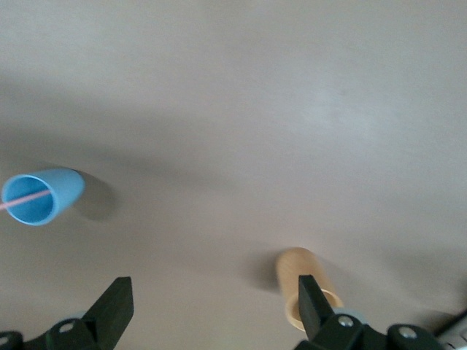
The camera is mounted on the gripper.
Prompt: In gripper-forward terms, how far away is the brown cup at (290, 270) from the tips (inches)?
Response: 11.6 inches

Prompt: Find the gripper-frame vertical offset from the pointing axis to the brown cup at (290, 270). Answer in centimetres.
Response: 13.5 centimetres down

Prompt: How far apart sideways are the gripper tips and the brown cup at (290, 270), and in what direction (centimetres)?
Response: 10.7 centimetres right

